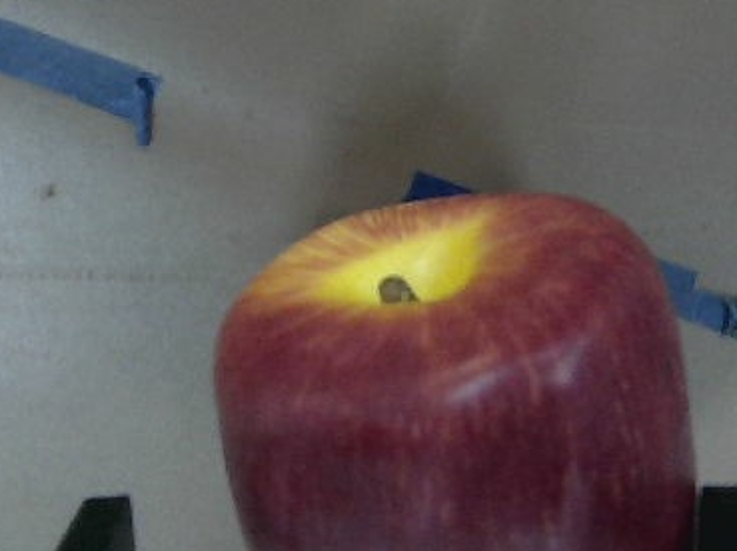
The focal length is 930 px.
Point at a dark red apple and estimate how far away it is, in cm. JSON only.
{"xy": [450, 376], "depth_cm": 11.8}
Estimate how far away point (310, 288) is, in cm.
14.3
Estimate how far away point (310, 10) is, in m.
0.170
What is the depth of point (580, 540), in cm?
11.8
